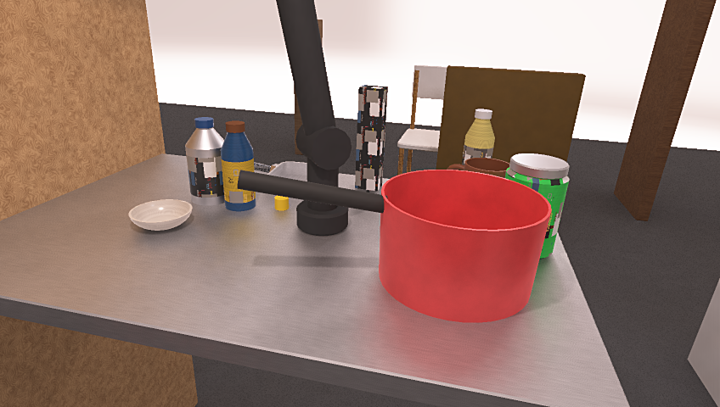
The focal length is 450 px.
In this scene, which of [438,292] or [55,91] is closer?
[438,292]

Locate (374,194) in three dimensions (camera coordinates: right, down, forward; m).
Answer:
(0.018, -0.011, 0.529)

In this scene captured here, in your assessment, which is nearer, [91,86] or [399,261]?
[399,261]

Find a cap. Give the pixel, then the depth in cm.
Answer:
(281, 203), 75.9 cm

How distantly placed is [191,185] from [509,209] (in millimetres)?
520

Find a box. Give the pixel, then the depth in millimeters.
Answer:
[370, 136], 834 millimeters

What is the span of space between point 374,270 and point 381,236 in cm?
6.7

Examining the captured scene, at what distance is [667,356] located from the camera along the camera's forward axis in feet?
5.335

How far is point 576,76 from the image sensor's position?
1.994m

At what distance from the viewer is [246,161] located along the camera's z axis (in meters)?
0.730

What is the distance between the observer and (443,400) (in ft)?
1.374

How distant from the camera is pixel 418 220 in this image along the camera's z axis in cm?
47.3

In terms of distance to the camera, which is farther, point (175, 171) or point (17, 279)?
point (175, 171)

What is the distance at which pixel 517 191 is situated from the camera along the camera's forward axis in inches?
23.35

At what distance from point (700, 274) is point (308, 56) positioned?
242.5 centimetres

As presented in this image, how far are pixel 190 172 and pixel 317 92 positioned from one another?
0.956 ft

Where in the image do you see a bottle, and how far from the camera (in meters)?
(232, 164), 0.723 meters

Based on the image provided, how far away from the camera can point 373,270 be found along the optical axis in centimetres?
59.5

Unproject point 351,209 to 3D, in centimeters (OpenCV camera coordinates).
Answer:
(-1.4, 1.1, 78.0)

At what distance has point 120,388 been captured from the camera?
3.299 feet
